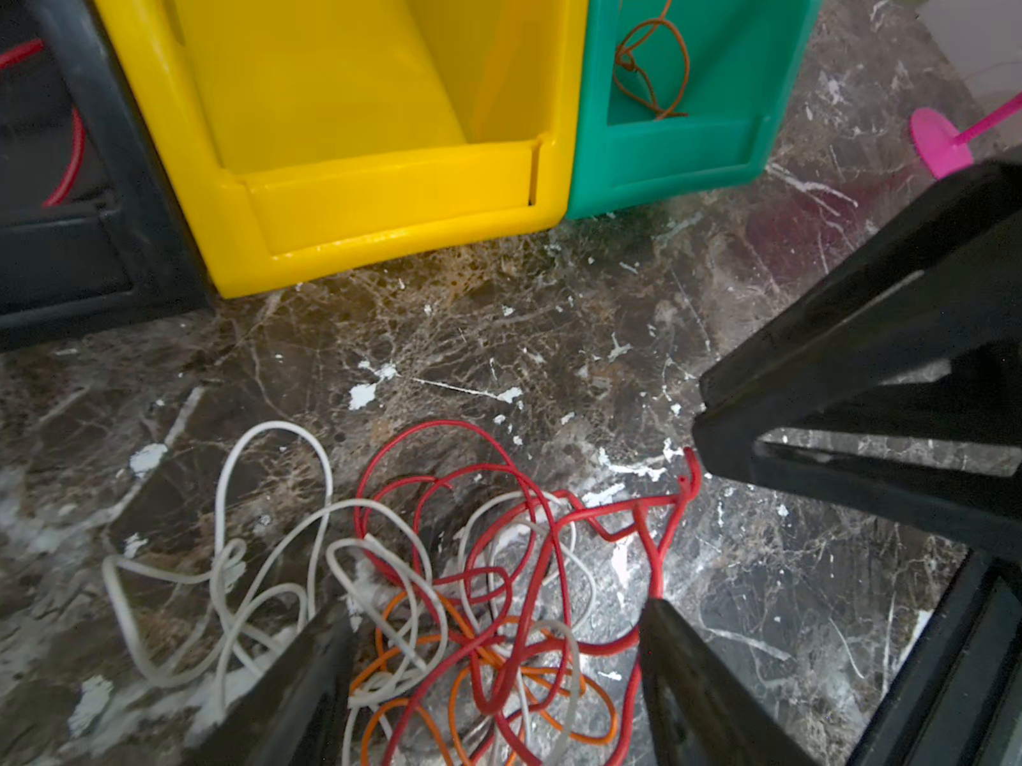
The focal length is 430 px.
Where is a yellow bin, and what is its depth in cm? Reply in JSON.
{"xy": [366, 131], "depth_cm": 17.7}
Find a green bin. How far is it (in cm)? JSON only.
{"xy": [642, 157], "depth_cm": 17.0}
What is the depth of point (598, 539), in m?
0.167
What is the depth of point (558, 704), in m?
0.147
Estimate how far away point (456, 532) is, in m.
0.151
